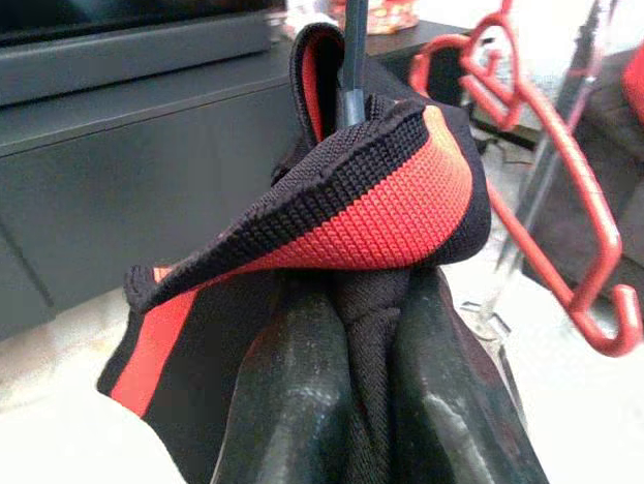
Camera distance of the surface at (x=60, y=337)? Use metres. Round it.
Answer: 0.88
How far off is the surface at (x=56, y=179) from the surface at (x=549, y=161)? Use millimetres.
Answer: 648
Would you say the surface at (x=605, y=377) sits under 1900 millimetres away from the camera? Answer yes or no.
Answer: Yes
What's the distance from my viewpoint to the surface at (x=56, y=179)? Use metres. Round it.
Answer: 0.59
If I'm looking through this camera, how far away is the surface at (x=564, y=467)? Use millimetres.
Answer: 697
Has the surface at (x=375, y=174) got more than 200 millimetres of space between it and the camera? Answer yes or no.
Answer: No
